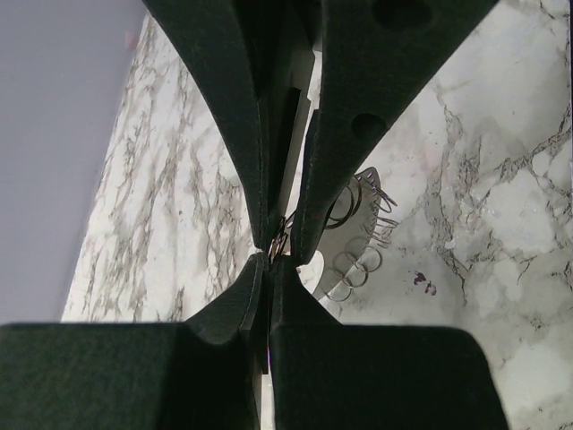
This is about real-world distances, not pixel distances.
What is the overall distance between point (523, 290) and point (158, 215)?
0.445 meters

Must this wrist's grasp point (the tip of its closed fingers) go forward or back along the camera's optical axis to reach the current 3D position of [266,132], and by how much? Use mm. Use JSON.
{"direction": "back", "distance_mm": 60}

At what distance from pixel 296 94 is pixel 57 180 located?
2.166ft

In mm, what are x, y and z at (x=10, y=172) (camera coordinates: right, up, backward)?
(-457, 77, -567)

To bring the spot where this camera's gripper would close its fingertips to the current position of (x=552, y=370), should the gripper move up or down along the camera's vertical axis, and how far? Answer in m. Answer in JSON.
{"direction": "down", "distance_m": 0.071}

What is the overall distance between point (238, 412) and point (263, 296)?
0.037 metres

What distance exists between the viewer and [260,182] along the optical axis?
0.107 m

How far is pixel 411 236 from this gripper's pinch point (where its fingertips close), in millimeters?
165

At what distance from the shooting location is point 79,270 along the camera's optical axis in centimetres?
62.1

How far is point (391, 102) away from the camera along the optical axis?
6.7cm

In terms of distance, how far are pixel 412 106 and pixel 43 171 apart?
2.013 feet

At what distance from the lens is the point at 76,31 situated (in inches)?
25.50

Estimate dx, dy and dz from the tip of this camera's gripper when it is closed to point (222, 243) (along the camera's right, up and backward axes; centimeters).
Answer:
(-7.1, -0.9, -26.0)

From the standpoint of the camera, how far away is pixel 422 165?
0.287m

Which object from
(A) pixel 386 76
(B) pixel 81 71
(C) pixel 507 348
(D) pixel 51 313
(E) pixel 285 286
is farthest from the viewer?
(B) pixel 81 71

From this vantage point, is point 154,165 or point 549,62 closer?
point 549,62

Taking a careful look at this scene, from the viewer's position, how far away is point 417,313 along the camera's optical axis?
26.0 cm

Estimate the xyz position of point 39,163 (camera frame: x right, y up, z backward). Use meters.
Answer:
(-0.432, 0.097, -0.600)

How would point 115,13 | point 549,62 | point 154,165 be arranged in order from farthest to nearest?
point 115,13, point 154,165, point 549,62

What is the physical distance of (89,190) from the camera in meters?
0.666

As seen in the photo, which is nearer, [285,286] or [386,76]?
[386,76]

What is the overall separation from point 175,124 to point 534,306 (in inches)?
19.96

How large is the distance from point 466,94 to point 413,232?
0.393 ft

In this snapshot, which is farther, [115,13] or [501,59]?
[115,13]

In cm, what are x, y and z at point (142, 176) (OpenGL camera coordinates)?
(-23.7, 7.0, -56.5)

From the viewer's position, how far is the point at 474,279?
0.798ft

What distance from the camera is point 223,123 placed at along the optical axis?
0.296ft
